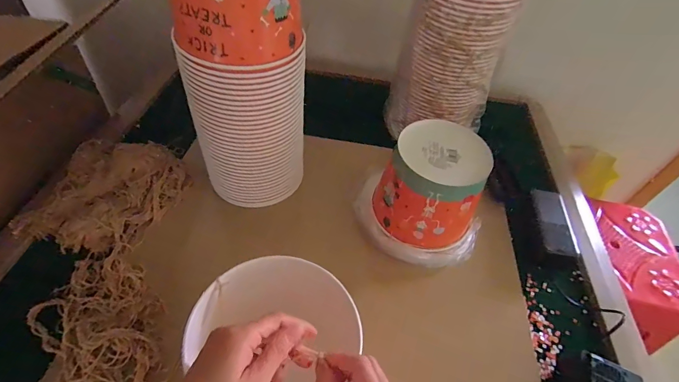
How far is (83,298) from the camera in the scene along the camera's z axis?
1.511 feet

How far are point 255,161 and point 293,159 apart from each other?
63 mm

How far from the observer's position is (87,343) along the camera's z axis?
408mm

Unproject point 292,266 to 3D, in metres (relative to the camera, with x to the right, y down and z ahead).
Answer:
(-0.053, 0.084, 0.394)

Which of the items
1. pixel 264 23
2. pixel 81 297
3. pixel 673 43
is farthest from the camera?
pixel 673 43

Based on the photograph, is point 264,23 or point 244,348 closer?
point 244,348

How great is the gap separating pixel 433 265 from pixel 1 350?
60.1cm

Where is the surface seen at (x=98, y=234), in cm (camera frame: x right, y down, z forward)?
(-35.8, 6.4, 52.1)

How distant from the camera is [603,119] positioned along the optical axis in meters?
1.226

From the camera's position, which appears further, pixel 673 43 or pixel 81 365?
pixel 673 43

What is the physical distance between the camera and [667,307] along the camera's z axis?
2.428ft

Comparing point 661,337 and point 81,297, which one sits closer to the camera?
point 81,297

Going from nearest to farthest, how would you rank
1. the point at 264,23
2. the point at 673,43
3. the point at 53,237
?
the point at 264,23
the point at 53,237
the point at 673,43

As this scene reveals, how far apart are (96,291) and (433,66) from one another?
1.979 feet

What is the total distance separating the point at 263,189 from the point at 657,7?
1.338 metres

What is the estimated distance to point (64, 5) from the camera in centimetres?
84.3

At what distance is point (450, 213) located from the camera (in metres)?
0.485

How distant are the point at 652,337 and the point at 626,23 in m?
0.979

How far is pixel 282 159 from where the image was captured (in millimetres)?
559

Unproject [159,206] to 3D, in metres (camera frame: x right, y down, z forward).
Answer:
(-0.287, 0.024, 0.558)

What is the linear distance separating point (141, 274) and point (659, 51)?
1.503 metres

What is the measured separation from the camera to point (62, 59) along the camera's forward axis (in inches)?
25.06

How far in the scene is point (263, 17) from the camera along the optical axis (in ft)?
1.216
